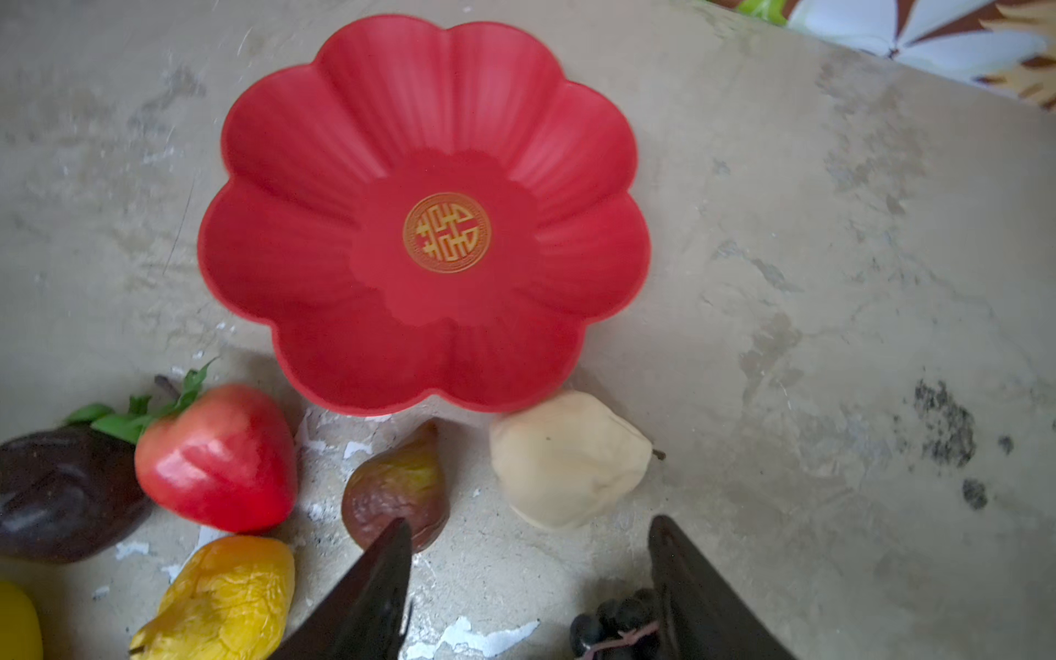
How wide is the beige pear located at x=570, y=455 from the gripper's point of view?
Around 0.077 m across.

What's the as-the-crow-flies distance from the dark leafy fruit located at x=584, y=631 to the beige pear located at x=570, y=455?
The distance is about 0.088 m.

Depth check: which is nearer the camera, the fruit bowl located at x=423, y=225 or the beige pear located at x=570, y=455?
The beige pear is the nearer one.

